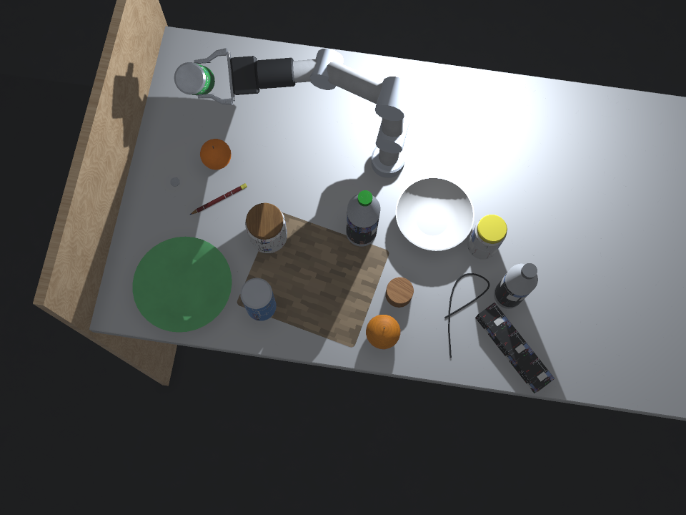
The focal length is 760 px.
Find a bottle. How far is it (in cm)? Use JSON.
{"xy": [362, 219], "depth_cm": 156.7}
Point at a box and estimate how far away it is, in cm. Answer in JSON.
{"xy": [514, 347], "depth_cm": 161.8}
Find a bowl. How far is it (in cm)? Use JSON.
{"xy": [434, 213], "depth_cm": 174.1}
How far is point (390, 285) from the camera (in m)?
1.655
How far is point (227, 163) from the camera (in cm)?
174.3
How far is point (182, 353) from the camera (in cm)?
249.4
